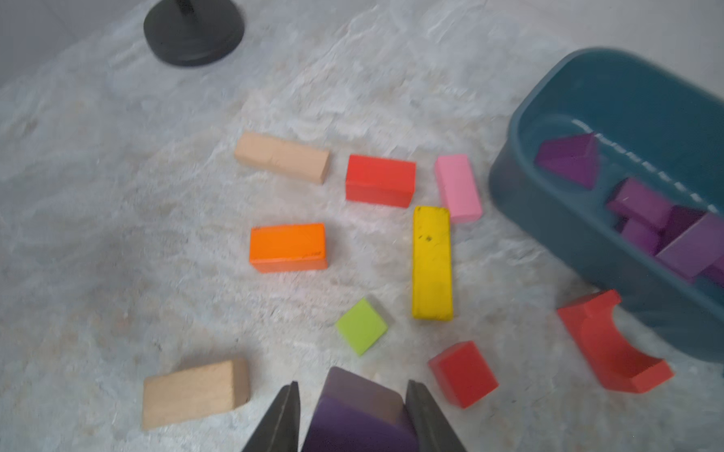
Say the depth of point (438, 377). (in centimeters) 19.3 cm
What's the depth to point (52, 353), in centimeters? 20.2 cm
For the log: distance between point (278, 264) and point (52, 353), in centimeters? 19.0 cm
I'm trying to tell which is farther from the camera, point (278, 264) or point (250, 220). point (250, 220)
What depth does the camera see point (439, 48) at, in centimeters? 34.4 cm
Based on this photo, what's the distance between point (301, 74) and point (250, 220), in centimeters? 17.9 cm
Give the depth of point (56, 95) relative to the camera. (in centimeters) 30.3 cm
